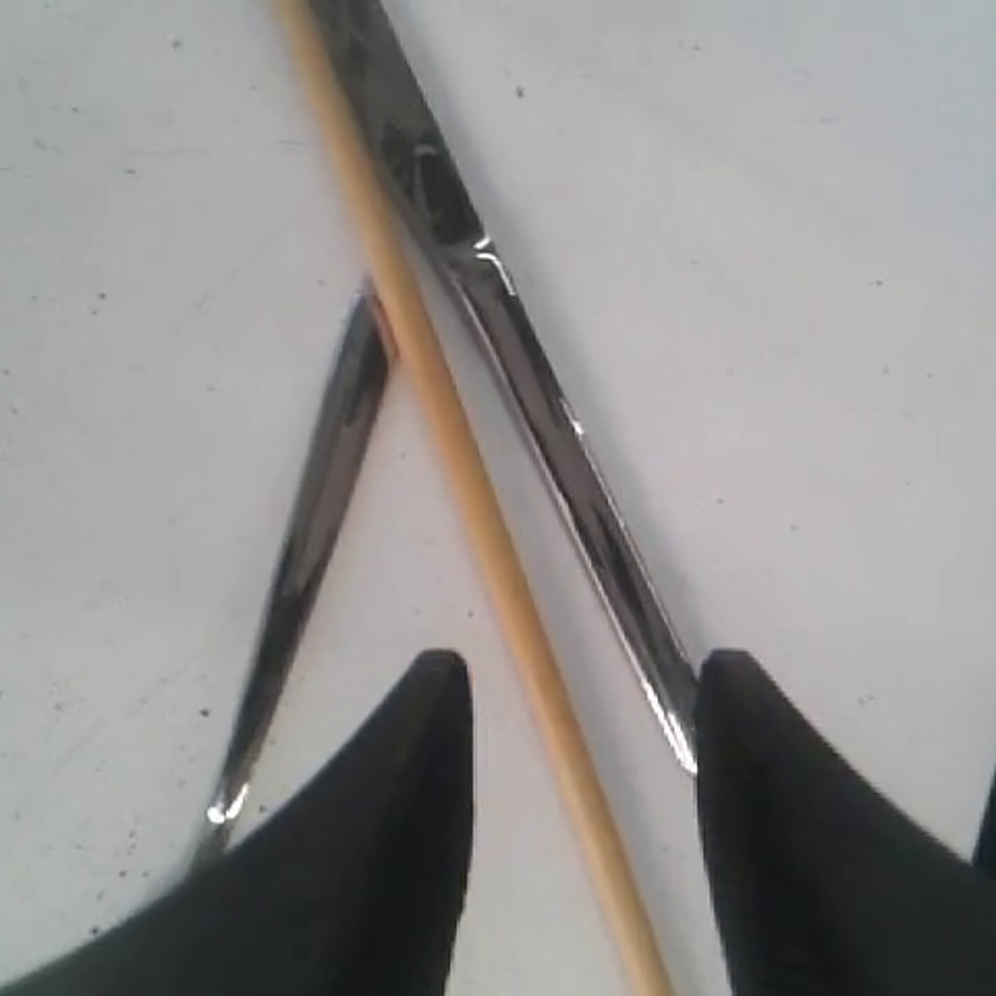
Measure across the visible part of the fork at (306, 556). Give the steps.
Real size ≈ 9.3 cm
Edges: (222, 845), (380, 305)
Size in the image = √((380 − 222)² + (845 − 305)²) = 563 px
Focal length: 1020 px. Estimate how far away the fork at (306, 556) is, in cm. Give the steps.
Depth = focal length × real size ÷ size in the image = 1020 × 9.3 ÷ 563 = 16.8 cm
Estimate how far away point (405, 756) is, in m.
0.090
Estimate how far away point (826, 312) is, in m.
0.216
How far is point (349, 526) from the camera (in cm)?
17.6
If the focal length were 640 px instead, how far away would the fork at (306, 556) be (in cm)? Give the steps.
Depth = focal length × real size ÷ size in the image = 640 × 9.3 ÷ 563 = 10.6 cm
